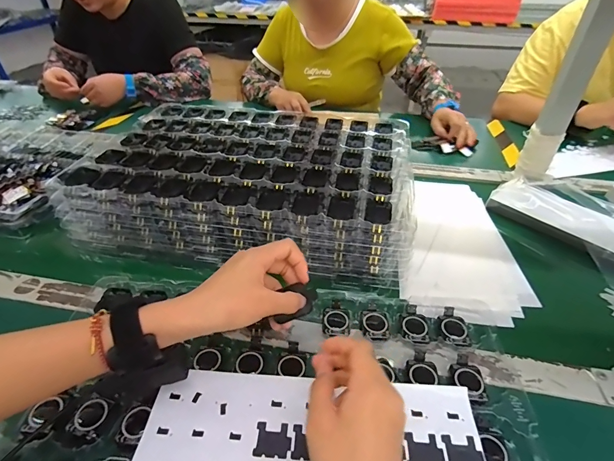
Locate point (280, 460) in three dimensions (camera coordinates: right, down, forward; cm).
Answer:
(-2.3, 19.6, 29.4)

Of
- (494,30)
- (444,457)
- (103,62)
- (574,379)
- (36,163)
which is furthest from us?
(494,30)

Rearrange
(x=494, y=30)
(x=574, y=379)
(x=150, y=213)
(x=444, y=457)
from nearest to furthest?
(x=444, y=457) → (x=574, y=379) → (x=150, y=213) → (x=494, y=30)

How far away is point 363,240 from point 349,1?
0.729 meters

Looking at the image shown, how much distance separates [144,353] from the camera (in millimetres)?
275

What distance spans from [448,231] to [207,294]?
0.427m

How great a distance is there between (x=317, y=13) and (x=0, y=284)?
86.2 cm

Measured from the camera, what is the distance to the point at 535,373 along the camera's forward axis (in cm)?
37.5

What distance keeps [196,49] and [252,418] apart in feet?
3.511

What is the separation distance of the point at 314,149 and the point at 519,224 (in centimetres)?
37.6

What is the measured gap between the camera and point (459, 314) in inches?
16.91

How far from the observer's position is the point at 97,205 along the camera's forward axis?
47.8 centimetres

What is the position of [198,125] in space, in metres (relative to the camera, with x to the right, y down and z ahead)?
(-0.201, -0.193, 0.637)

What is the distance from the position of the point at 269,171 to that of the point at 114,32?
956 millimetres

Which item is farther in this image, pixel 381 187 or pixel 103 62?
pixel 103 62

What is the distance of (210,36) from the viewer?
2.522m

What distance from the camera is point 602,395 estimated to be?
35.4 centimetres

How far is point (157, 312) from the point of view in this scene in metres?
0.280

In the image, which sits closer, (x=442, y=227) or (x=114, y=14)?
(x=442, y=227)

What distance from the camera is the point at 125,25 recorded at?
3.501 ft

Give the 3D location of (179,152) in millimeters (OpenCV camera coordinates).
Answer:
(-204, -125, 554)

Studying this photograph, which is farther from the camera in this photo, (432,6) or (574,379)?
(432,6)

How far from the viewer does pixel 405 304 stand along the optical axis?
434mm
